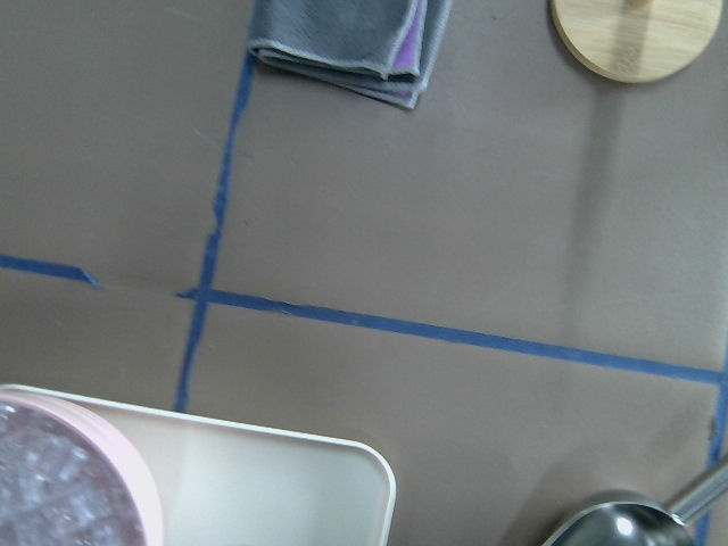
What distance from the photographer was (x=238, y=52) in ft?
1.288

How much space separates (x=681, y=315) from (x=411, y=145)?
0.244 m

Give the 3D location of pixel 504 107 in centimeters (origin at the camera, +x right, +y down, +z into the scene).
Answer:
(10.5, -12.4, 39.9)

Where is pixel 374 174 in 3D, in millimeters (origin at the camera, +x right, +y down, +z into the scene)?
(7, -73, 395)

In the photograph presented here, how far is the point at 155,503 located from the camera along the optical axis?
1.032 ft

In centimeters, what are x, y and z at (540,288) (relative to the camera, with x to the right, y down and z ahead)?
(13.3, 1.3, 39.8)

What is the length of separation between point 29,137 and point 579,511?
0.492 m

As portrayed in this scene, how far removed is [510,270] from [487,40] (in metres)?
0.175

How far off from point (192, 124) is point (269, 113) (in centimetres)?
5.7

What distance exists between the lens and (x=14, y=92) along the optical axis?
0.386m

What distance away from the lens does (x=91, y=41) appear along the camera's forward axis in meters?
0.389

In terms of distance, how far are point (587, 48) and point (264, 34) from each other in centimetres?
24.2

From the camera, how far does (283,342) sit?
39.0cm

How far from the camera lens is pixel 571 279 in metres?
0.398

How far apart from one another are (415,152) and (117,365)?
0.271 meters

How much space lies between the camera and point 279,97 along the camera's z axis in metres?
0.393

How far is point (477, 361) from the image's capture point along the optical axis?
395 mm

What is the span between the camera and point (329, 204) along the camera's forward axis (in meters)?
0.393
